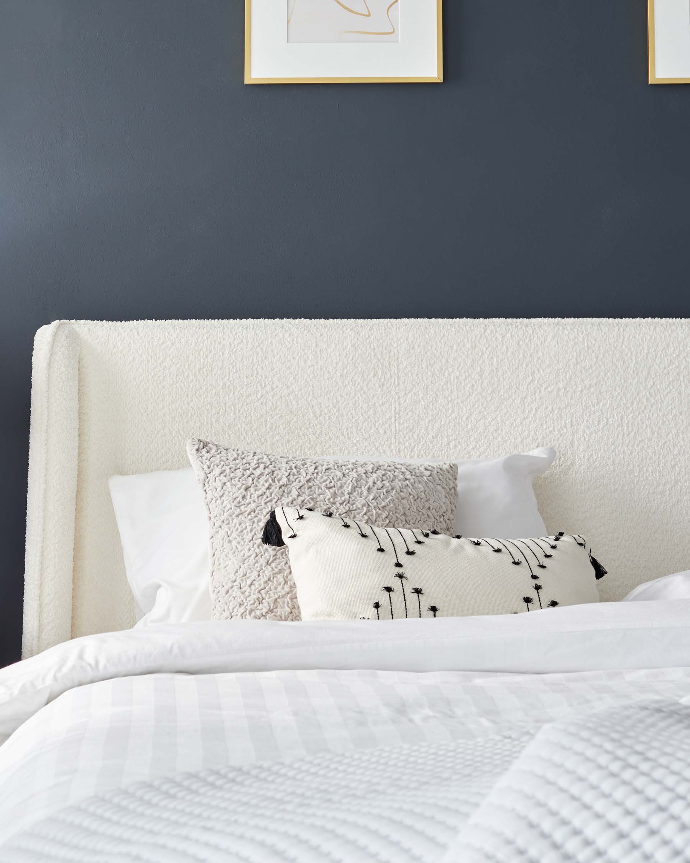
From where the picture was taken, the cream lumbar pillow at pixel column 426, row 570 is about 5ft away.
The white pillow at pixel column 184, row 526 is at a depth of 6ft.
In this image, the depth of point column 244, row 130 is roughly 7ft.
